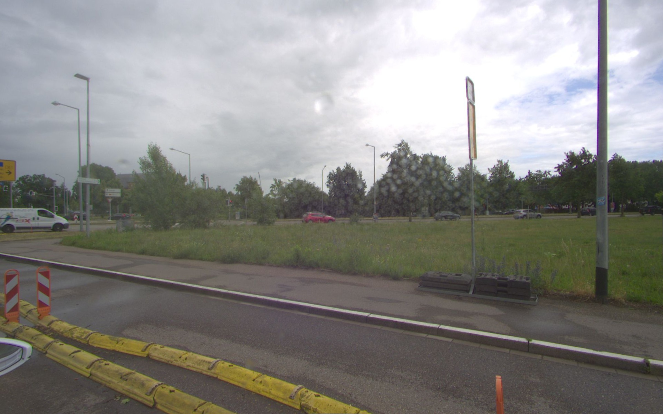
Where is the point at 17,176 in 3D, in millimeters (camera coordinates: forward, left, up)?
(18709, 17343, 1944)

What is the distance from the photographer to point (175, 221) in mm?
24507

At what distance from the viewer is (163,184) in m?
24.7

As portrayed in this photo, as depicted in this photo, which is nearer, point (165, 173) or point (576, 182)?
point (165, 173)

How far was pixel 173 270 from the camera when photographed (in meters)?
8.54

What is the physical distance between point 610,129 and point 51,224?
121 feet

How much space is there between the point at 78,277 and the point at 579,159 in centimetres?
6296

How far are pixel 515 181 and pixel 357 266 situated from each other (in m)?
79.7

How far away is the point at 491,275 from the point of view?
18.6 ft

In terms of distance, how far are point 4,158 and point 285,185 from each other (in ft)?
166

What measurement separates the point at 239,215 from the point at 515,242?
5985 cm

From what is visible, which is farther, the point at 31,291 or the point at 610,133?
the point at 31,291

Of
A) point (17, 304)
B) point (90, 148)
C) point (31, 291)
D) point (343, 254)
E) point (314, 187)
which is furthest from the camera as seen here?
point (314, 187)

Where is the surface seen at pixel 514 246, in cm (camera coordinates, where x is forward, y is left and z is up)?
(1393, -750, -132)

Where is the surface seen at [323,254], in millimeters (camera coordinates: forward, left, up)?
(10014, 257, -1159)

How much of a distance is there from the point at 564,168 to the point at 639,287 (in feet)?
193

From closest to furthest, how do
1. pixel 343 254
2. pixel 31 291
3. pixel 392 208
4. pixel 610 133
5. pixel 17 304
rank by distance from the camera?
pixel 610 133
pixel 31 291
pixel 343 254
pixel 17 304
pixel 392 208

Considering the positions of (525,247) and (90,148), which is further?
(90,148)

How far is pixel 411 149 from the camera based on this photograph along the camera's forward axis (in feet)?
146

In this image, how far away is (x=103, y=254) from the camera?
1187 cm

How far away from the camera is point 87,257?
439 inches

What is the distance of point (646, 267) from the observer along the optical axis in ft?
26.3

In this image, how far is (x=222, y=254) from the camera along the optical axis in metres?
9.63
